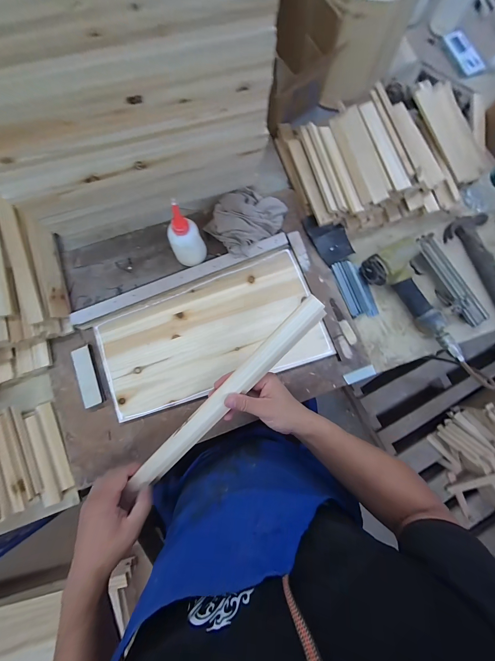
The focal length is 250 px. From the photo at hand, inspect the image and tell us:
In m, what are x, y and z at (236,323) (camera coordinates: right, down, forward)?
(-0.022, -0.014, 0.501)

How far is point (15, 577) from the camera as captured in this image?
27.96 inches

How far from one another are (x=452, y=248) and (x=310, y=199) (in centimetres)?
33.8

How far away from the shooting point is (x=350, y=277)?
539mm

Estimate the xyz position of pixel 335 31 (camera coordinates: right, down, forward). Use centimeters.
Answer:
(17.1, -58.3, 49.2)

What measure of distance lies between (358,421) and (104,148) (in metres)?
1.253

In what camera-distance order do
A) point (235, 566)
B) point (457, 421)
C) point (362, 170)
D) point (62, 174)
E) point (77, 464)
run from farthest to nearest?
point (457, 421)
point (362, 170)
point (77, 464)
point (62, 174)
point (235, 566)

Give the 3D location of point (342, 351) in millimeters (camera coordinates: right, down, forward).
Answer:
(186, 41, 493)

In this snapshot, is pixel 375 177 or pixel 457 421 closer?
pixel 375 177

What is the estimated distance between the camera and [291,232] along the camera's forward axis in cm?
53.9

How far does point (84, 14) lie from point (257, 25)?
7.36 inches

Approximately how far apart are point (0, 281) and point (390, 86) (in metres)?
0.924

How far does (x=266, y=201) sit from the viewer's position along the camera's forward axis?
538 millimetres

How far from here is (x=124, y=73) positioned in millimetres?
300

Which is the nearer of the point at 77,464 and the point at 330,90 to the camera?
the point at 77,464

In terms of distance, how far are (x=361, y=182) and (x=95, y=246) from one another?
0.568 metres

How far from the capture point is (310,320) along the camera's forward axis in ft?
1.181

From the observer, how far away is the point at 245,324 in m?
0.497

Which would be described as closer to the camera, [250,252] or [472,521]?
[250,252]

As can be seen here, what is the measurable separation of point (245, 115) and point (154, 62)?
141mm

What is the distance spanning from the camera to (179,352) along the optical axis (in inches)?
19.29

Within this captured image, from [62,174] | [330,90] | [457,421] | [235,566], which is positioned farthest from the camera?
[457,421]

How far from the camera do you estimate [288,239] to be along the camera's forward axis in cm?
53.4
